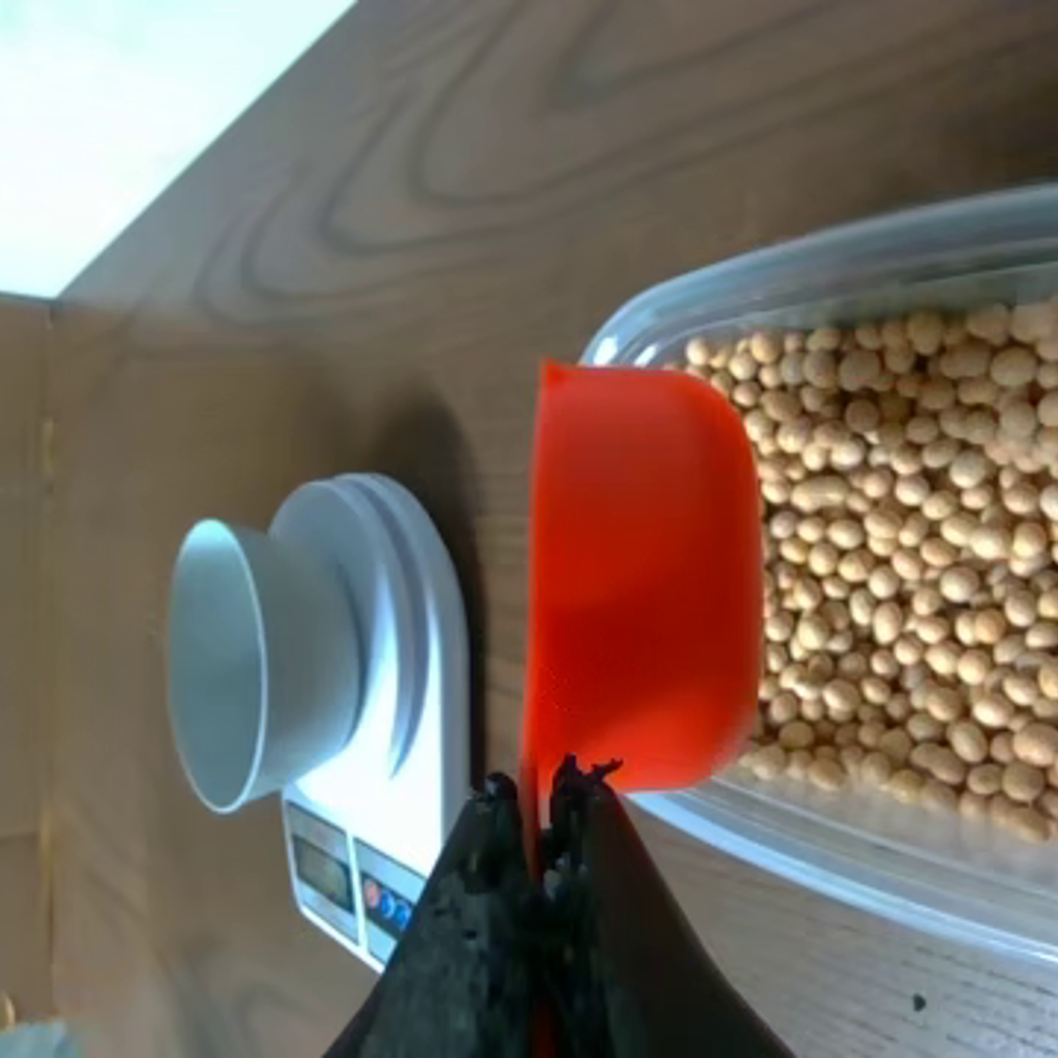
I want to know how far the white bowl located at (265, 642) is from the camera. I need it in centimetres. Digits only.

34.6

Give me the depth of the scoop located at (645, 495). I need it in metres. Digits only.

0.119

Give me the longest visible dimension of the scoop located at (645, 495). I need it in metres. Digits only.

0.056

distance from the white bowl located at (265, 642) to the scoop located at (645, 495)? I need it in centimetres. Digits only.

25.5

